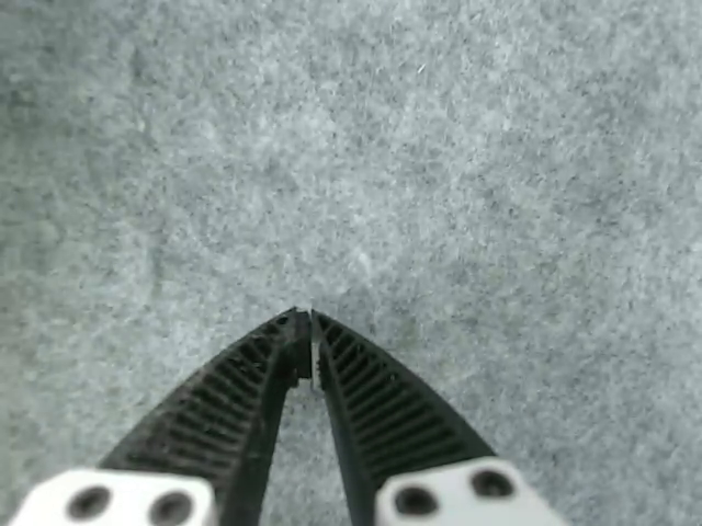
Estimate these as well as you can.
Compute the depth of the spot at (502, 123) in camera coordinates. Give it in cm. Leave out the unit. 14.2
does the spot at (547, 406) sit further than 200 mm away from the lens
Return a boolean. false
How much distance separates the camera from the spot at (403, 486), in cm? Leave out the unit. 7.5
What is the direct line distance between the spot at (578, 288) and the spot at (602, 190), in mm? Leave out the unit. 30
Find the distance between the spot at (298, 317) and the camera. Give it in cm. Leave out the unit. 12.5
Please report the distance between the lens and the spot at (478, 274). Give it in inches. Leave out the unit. 5.6
